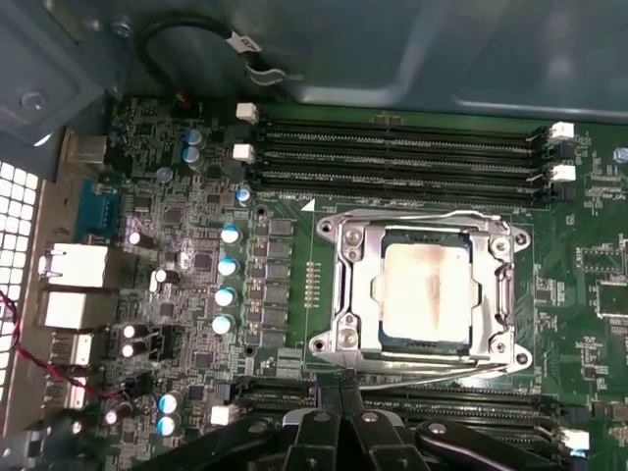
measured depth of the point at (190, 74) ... 17.7 cm
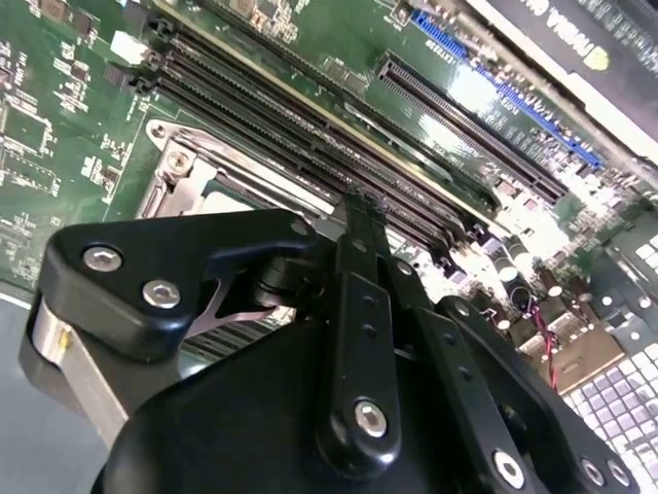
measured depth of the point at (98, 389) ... 6.6 cm
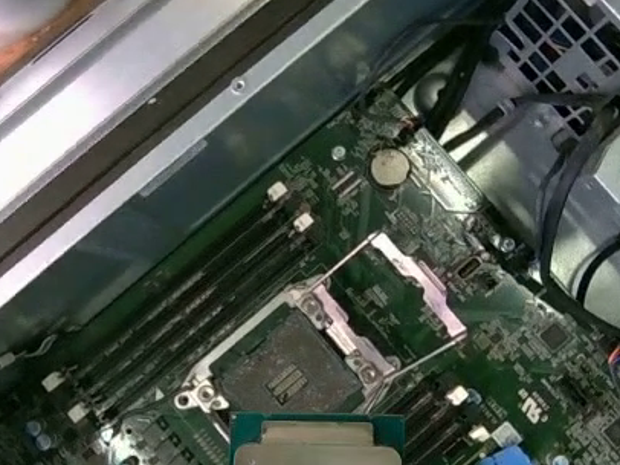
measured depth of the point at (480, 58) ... 34.3 cm
